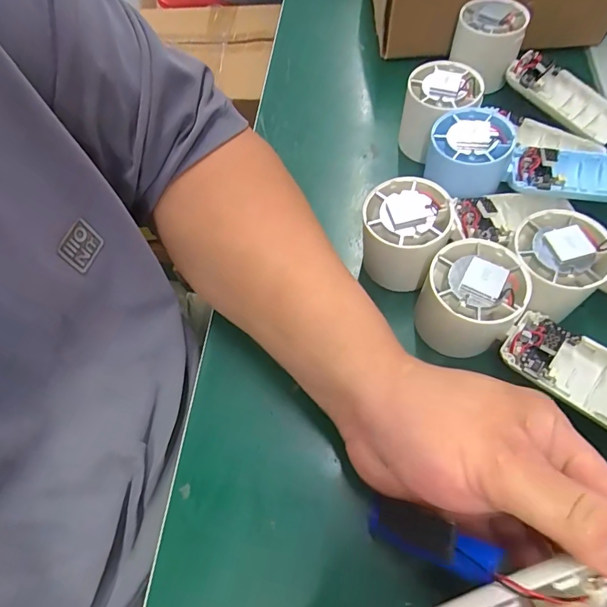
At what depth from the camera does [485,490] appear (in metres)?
0.155

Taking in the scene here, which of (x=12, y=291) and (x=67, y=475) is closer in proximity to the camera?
(x=12, y=291)

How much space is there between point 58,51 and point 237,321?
0.154 meters

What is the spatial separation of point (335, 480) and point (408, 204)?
0.168 m

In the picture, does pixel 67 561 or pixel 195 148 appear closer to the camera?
pixel 67 561

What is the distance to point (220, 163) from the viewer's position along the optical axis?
0.250 metres

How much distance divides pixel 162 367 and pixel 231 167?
13.1cm

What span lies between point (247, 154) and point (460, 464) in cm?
20.4

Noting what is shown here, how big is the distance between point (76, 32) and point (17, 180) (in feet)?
0.235

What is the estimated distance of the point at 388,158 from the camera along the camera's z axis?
1.139 feet

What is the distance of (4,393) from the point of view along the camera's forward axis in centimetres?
18.9

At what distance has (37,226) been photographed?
0.601 ft

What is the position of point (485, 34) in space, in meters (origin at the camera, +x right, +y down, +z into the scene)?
(0.144, -0.213, 0.336)

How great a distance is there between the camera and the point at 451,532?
7.06 inches

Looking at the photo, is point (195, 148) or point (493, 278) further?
point (195, 148)

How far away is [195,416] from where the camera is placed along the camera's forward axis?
261mm

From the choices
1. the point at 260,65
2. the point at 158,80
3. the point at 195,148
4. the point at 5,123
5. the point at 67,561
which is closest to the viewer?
the point at 5,123

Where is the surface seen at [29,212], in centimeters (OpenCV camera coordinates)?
(-11.6, -3.8, 17.9)

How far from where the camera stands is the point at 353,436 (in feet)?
0.655

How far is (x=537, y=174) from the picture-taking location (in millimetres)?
285

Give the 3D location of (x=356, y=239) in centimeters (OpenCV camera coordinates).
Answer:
(3.9, -4.7, 31.0)

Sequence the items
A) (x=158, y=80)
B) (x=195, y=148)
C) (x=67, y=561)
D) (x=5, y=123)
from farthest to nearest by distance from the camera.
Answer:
(x=195, y=148), (x=158, y=80), (x=67, y=561), (x=5, y=123)

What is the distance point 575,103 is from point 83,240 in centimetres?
38.1
